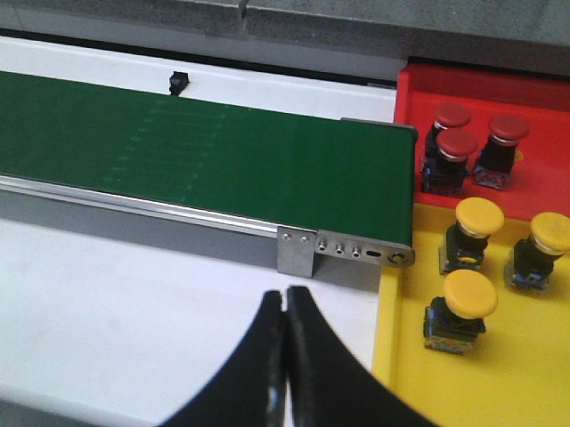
(1) Compute the depth of the point at column 430, row 306 in camera coordinates.
(1) 0.52 m
(2) 0.17 m
(3) 0.36 m
(4) 0.25 m
Solution: 3
(2) quick q: the point at column 307, row 63 farther from cam than the point at column 370, row 297?
(1) No
(2) Yes
Solution: 2
(3) is the camera less than 0.24 m away from the point at column 523, row 15
(1) No
(2) Yes
Solution: 1
(4) depth from camera for the point at column 214, row 262
(1) 0.75 m
(2) 0.42 m
(3) 0.24 m
(4) 1.34 m
Solution: 2
(5) Find the distance between the point at column 227, row 261 and the camera.
(1) 0.81 m
(2) 0.42 m
Solution: 2
(6) Work out how far the point at column 329, row 309 is from the camera's viewpoint.
(1) 0.39 m
(2) 0.20 m
Solution: 1
